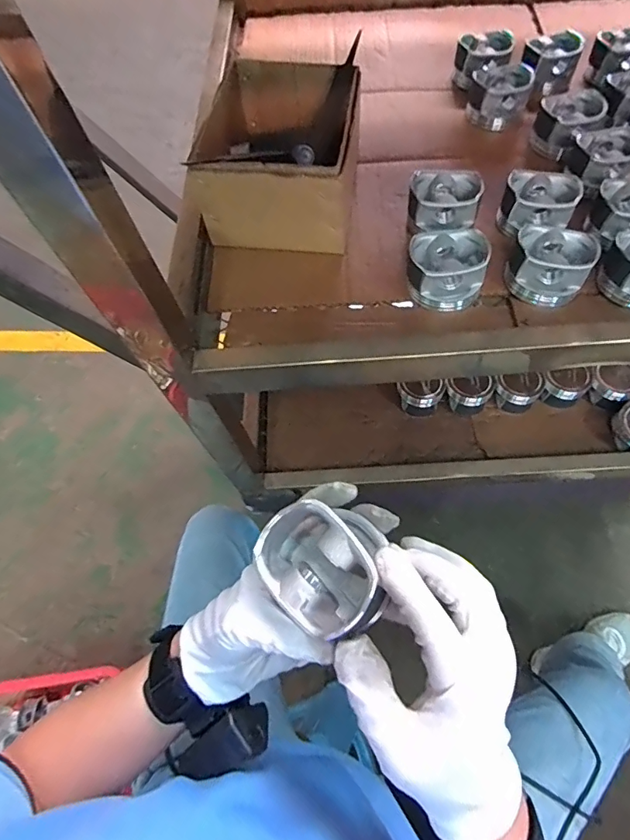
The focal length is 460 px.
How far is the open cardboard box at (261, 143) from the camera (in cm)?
50.5
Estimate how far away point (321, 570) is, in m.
0.246
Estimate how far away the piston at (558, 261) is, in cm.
45.6
